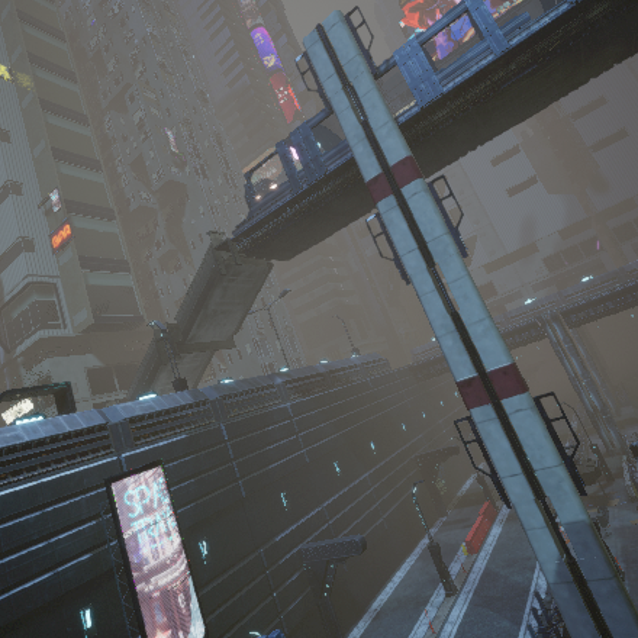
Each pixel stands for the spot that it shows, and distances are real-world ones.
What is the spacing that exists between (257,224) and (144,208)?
39507mm

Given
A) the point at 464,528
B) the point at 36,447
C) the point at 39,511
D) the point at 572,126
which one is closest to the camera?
the point at 39,511

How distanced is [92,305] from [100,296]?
1.41 metres

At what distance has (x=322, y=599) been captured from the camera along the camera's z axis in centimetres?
2374

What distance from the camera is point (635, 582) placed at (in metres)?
21.8

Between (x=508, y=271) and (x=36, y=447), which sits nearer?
(x=36, y=447)

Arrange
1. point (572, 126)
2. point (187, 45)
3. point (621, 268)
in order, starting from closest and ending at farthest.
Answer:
point (621, 268) < point (187, 45) < point (572, 126)

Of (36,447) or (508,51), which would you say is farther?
(508,51)

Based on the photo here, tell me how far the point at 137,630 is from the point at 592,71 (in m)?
28.0

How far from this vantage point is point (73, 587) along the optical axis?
14.7 metres

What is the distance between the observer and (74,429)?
17.2 metres

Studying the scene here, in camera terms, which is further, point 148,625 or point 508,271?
point 508,271

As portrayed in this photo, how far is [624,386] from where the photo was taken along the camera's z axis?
65.7 metres

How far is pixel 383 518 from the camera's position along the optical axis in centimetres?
3216

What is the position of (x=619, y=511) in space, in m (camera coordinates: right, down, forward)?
(16.98, 10.88, 29.36)

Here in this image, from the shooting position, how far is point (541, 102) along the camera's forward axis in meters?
21.5

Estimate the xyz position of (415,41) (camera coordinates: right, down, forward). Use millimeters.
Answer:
(4076, -12086, 20046)

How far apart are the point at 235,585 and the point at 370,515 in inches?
504

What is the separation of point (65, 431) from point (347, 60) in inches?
766

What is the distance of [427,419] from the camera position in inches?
1815

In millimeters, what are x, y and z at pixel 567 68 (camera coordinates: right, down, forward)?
(9919, -10185, 19453)

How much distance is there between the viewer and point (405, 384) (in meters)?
44.7

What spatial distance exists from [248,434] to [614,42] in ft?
77.1
